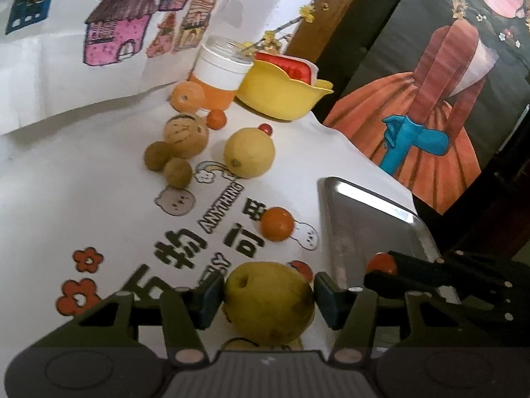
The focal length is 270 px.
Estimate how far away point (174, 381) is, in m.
0.048
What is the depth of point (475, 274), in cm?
15.8
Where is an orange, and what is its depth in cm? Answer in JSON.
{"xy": [277, 223], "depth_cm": 24.2}
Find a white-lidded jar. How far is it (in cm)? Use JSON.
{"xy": [220, 69], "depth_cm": 34.3}
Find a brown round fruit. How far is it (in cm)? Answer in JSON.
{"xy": [184, 132], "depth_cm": 25.1}
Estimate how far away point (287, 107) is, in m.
0.453
